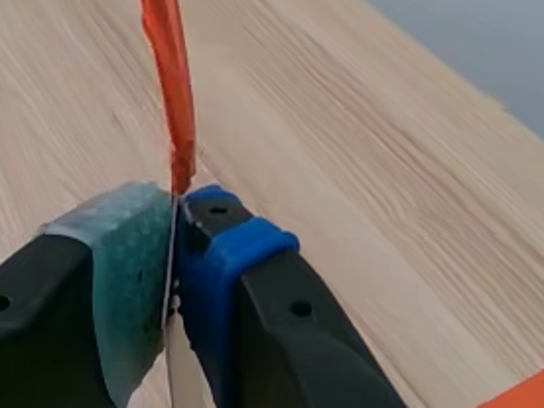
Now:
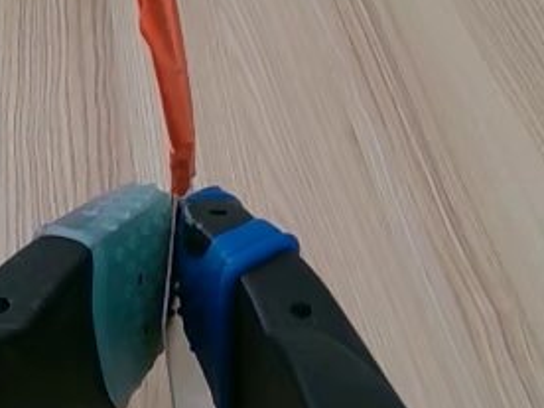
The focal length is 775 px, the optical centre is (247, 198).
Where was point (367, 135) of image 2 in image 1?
[129, 120]
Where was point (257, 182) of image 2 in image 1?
[46, 172]
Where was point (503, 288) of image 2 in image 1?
[247, 194]
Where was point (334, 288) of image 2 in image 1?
hidden
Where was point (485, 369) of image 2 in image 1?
hidden
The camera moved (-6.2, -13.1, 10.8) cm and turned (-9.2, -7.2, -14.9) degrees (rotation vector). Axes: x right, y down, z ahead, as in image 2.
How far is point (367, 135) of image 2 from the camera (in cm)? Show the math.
Match in image 1: (129, 120)
Lens distortion: small
Corrected for the turn = (129, 120) rotated by (9.2, 7.2, 14.9) degrees = (265, -22)
Disparity in y = -22 - 135 = -157 px
Pixels from centre = -22 - 198 = -220 px
Depth = (focal length × move down - pixels from centre × move ahead) / disparity = (775 × (-13.1) - (-220) × 10.8) / (-157) = (-10152.5 - (-2376)) / (-157) = -7776.5 / (-157) = 49.5 cm
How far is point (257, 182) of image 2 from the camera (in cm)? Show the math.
Match in image 1: (46, 172)
Lens distortion: small
Corrected for the turn = (46, 172) rotated by (9.2, 7.2, 14.9) degrees = (172, 10)
Disparity in y = 10 - 182 = -172 px
Pixels from centre = 10 - 198 = -188 px
Depth = (focal length × move down - pixels from centre × move ahead) / disparity = (775 × (-13.1) - (-188) × 10.8) / (-172) = (-10152.5 - (-2030.4)) / (-172) = -8122.1 / (-172) = 47.2 cm
